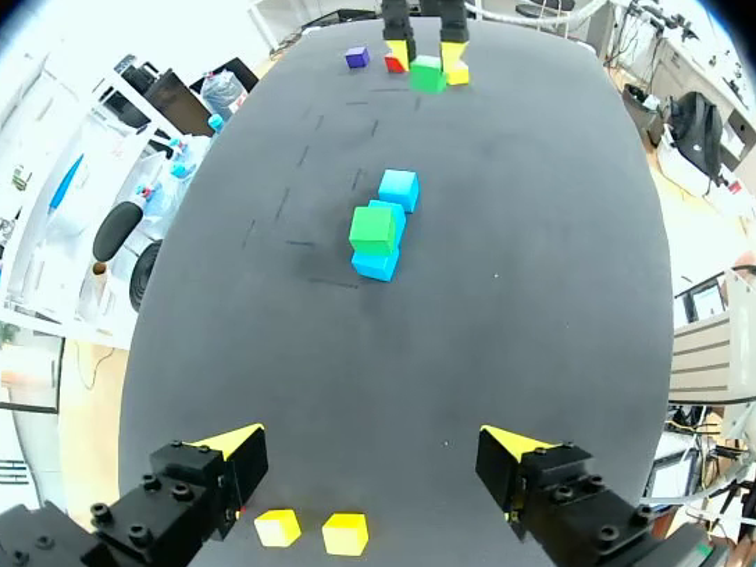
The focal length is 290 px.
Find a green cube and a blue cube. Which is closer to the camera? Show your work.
Green cube: pixel (374, 225), depth ≈ 21.2 cm
Blue cube: pixel (399, 188), depth ≈ 24.6 cm
Compare the depths: 21.2 < 24.6
Answer: green cube
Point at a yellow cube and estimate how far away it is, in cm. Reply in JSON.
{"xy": [278, 528], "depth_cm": 20.6}
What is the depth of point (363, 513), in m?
0.23
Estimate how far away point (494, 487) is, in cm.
8.3
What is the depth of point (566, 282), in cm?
22.4
